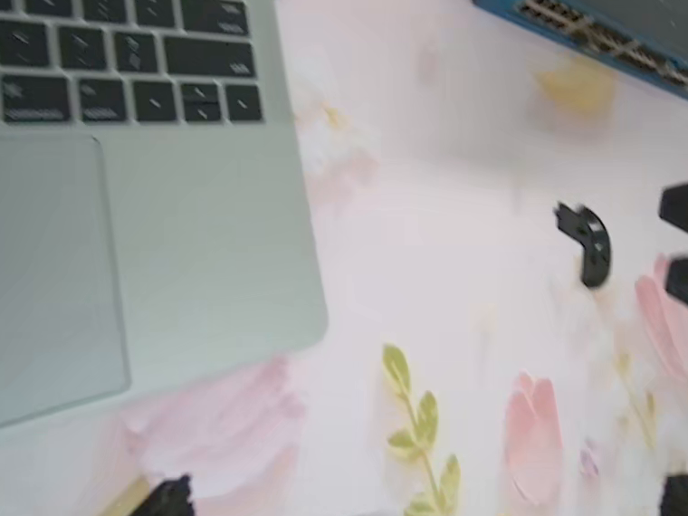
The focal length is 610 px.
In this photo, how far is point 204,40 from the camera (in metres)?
0.262

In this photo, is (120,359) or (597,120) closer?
(120,359)

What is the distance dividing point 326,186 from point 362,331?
6.8 cm

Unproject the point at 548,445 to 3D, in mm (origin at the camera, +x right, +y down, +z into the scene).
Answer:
(125, 104, 373)

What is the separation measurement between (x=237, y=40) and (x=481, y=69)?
178 mm

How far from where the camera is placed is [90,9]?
23.8 cm

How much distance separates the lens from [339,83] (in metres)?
0.313

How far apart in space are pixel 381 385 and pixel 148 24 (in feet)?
0.605

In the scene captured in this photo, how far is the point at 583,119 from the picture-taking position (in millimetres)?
448

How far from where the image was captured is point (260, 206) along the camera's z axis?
0.270 metres

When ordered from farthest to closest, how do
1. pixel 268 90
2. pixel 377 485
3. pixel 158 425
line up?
1. pixel 377 485
2. pixel 268 90
3. pixel 158 425

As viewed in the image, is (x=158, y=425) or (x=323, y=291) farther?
(x=323, y=291)

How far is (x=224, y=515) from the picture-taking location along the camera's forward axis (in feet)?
0.847

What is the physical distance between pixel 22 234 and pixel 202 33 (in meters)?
0.103

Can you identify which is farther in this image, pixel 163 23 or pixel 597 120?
pixel 597 120

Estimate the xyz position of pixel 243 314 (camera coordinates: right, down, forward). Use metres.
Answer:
(-0.039, 0.019, 0.261)

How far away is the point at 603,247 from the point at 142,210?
0.324 meters

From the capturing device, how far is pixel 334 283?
29.7 cm

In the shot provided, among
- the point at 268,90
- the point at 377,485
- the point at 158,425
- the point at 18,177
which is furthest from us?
the point at 377,485

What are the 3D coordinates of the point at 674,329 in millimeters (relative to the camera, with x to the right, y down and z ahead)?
(277, 55, 487)

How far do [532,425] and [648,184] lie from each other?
251 millimetres

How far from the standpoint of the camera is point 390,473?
11.99 inches

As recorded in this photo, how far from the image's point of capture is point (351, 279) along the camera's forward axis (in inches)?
11.96
